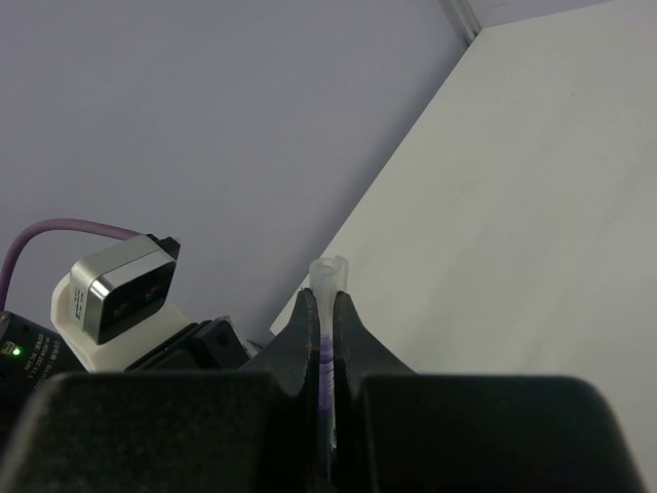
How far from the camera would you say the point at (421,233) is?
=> About 58.3 centimeters from the camera.
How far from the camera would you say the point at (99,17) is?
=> About 47.6 centimeters from the camera.
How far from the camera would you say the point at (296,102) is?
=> About 64.0 centimeters from the camera.
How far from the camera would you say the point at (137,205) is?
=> About 55.7 centimeters from the camera.
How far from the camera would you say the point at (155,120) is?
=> About 53.9 centimeters from the camera.
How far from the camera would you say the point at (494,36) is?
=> About 72.9 centimeters from the camera.
